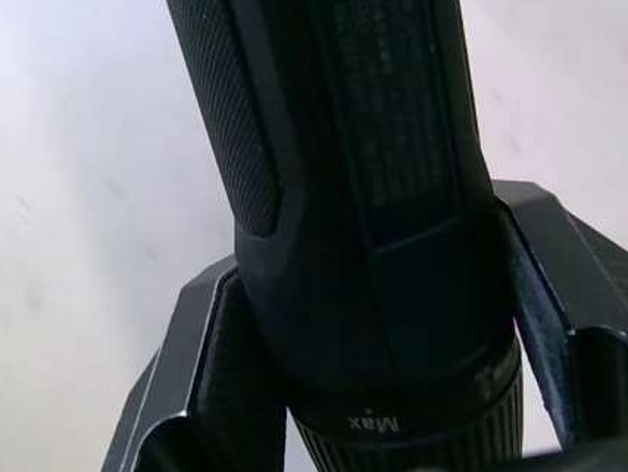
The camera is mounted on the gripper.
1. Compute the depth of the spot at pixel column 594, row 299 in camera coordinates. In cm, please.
Looks like 6.0 cm.
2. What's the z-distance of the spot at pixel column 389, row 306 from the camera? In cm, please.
6.9 cm, roughly.
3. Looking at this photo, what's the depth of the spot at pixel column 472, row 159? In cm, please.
I'd say 6.7 cm.
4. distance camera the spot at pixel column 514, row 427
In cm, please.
Maybe 8.6 cm.
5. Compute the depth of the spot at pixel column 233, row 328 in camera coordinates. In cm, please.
It's about 7.2 cm away.
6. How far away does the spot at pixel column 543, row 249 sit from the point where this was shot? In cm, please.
It's roughly 6.6 cm from the lens.
